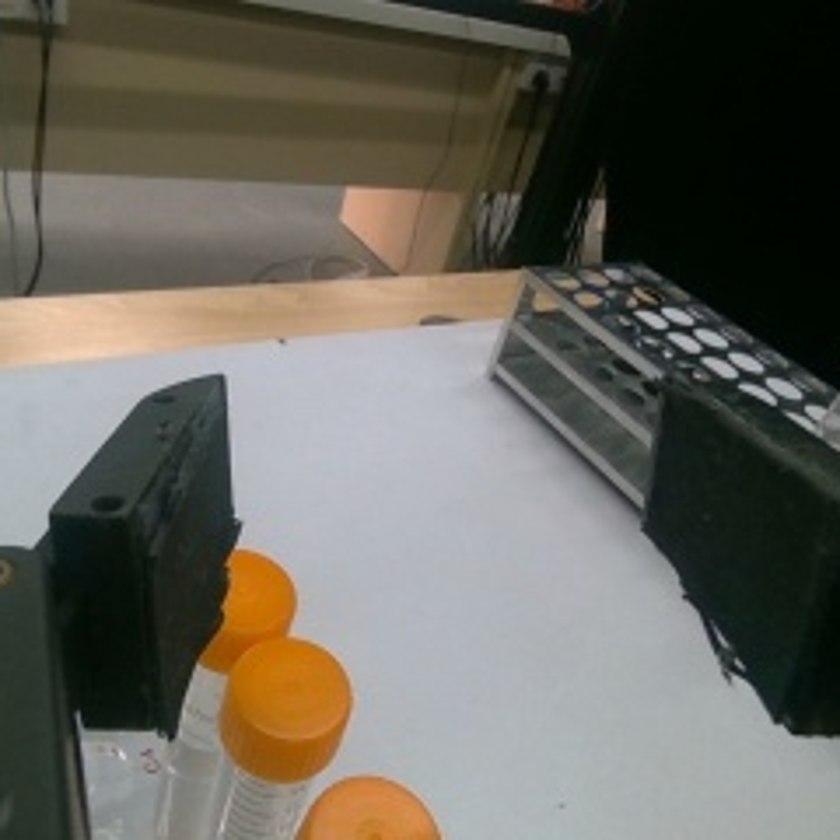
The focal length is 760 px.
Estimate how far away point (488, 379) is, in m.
0.463
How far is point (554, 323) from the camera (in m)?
0.425
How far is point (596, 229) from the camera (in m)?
1.583
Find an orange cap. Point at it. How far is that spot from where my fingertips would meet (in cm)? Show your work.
Where the fingertips would meet: at (430, 433), depth ≈ 11.2 cm
Orange cap: at (288, 694), depth ≈ 12.2 cm
Forward = object depth - fingertip depth = 12.2 - 11.2 = 1.0 cm
Right of the fingertips ≈ -2.2 cm
Down from the fingertips ≈ 4.2 cm
Distance = √(forward² + right² + down²) = √(1.0² + (-2.2)² + 4.2²) = 4.8 cm
